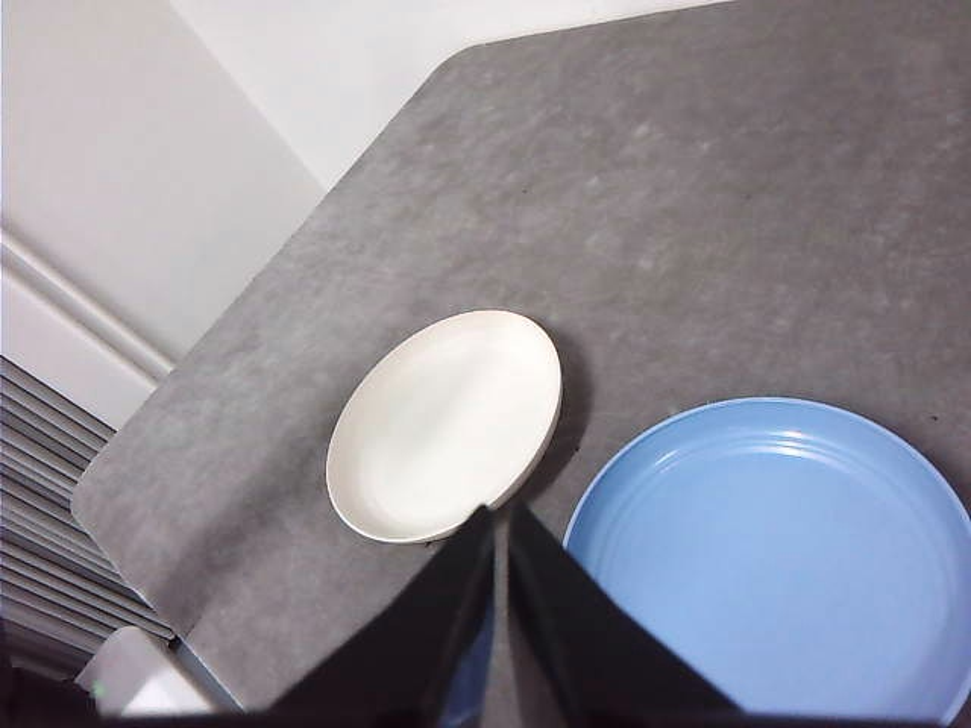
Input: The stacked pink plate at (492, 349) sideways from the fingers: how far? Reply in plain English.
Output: I can't tell, because I don't see any stacked pink plate.
Input: Find a blue plate. Give the pixel, then the depth in m.
Output: (780, 554), 0.354 m
